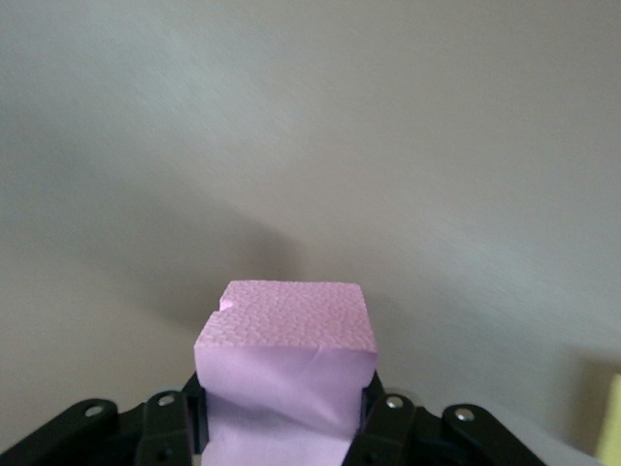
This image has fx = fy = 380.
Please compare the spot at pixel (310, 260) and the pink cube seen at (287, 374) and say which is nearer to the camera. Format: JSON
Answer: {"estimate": "pink cube seen at (287, 374)"}
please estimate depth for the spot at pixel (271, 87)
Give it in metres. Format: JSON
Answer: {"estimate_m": 0.219}
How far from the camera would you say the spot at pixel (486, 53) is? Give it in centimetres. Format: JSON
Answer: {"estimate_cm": 21.9}
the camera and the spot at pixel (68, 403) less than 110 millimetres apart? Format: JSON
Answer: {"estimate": false}
